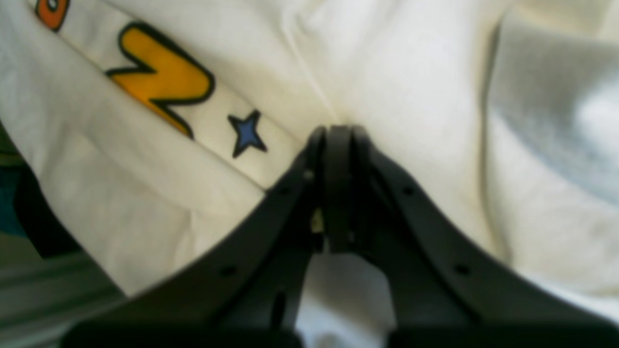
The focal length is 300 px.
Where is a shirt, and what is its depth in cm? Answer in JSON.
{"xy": [406, 77], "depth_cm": 12.7}
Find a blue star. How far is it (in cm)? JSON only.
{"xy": [245, 131], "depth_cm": 14.5}
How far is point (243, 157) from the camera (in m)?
0.145
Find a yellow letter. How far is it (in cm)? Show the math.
Location: (163, 84)
Endpoints: (143, 103), (181, 50)
Apparent size = √((181 - 143)² + (103 - 50)²) = 65 px
Physical size ≈ 3.5 cm
Depth = focal length · physical size / apparent size = 300 · 3.5 / 65 = 16.2 cm
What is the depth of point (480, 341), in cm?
3.8
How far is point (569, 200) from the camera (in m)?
0.113
